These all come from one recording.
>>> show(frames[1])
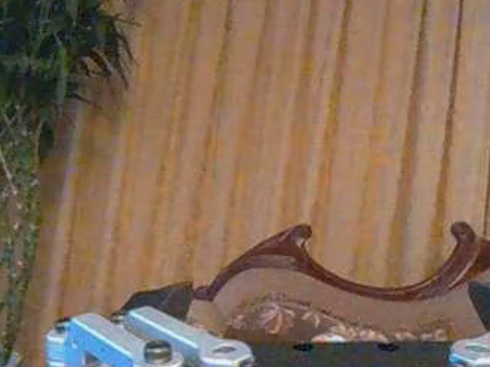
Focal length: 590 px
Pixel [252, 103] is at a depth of 2.59 m.
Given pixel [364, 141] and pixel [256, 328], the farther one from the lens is pixel [364, 141].
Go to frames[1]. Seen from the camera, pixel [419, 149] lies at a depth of 2.48 m.
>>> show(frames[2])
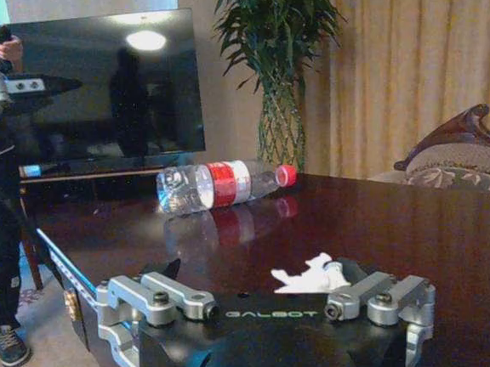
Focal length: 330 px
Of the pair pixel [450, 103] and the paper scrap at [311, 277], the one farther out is pixel [450, 103].
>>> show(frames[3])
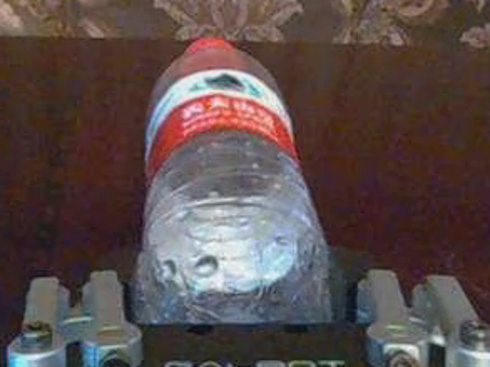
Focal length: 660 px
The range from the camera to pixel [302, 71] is 0.42 m.
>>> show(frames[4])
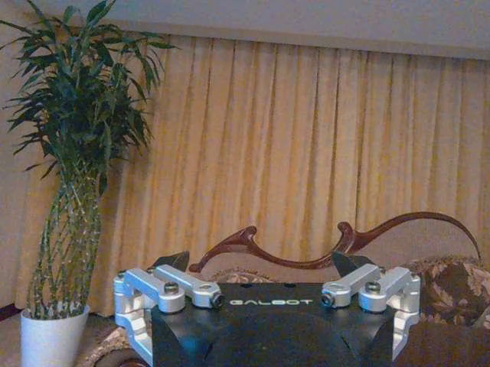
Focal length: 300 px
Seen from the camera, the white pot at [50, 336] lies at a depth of 1.54 m.
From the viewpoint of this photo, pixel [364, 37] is 2.15 m away.
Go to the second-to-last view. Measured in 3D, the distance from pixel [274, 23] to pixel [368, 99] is 1.03 m.
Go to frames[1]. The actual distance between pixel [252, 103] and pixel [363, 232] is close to 0.76 m.
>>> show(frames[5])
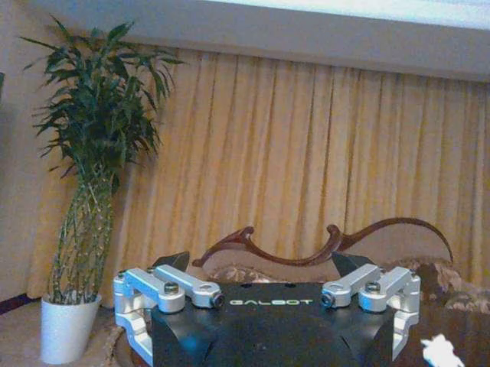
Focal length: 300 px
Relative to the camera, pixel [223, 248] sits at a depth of 1.98 m.
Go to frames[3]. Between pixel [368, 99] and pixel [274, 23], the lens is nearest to pixel [368, 99].
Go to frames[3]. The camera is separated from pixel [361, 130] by 0.36 m.
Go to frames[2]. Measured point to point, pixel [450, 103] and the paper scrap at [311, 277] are 2.10 m apart.
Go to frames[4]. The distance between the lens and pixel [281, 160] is 2.35 m.
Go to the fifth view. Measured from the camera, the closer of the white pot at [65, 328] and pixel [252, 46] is the white pot at [65, 328].
